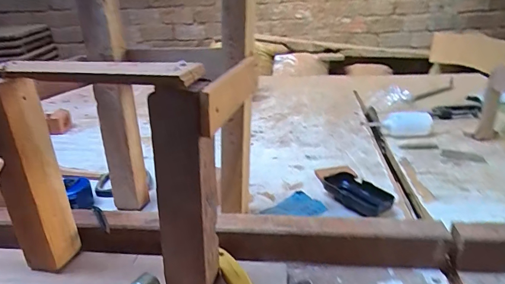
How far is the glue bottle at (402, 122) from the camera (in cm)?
82.0
